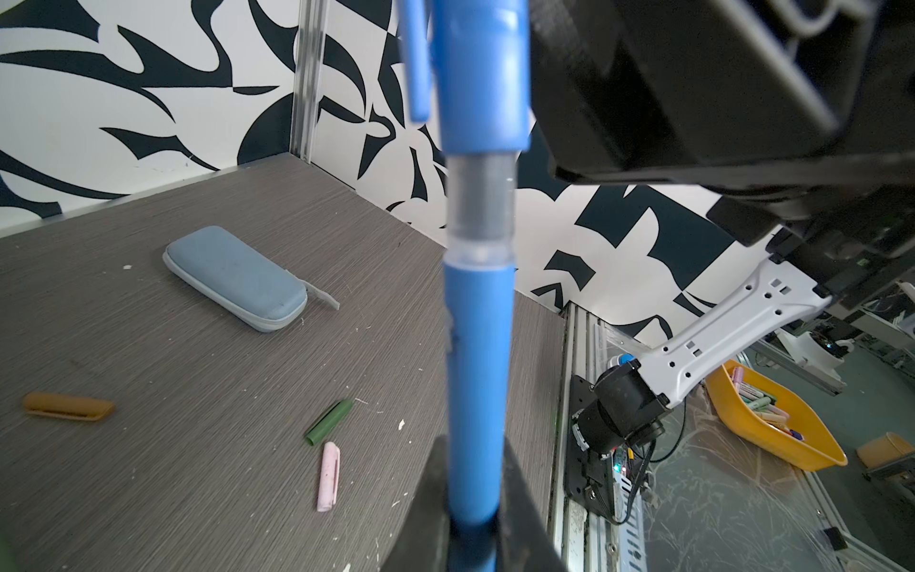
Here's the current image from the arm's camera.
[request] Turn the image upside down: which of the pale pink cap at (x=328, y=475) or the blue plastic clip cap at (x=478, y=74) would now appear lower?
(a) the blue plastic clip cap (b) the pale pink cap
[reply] (a) the blue plastic clip cap
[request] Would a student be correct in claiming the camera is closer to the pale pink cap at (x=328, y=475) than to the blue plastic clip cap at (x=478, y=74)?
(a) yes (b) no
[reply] (b) no
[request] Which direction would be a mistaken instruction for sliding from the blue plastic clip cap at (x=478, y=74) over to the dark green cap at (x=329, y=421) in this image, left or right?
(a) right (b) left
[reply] (a) right
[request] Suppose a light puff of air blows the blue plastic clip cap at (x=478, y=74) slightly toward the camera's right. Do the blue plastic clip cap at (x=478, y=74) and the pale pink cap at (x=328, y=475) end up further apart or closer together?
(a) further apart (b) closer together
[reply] (a) further apart
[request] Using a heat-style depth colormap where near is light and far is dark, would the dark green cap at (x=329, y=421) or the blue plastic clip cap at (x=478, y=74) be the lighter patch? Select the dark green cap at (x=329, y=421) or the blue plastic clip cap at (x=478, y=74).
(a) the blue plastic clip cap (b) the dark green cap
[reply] (a) the blue plastic clip cap
